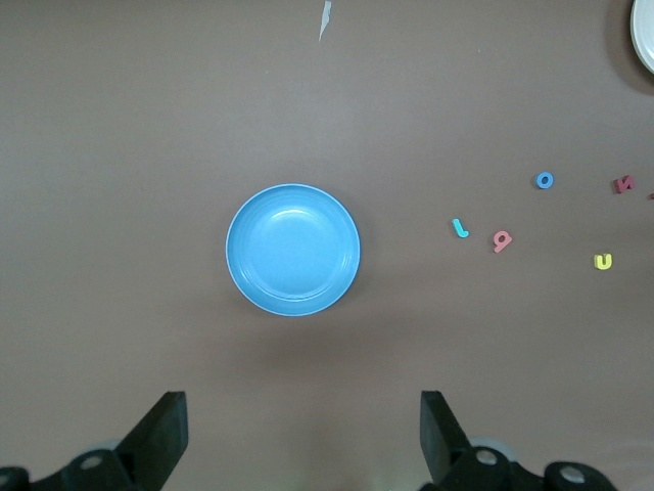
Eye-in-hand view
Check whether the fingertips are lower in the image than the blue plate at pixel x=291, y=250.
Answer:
Yes.
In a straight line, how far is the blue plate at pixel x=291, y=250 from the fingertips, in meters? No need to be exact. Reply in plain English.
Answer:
The blue plate at pixel x=291, y=250 is located 0.44 m from the end effector's fingertips.
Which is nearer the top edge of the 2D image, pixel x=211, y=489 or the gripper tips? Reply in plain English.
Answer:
The gripper tips are closer to the top edge than pixel x=211, y=489.
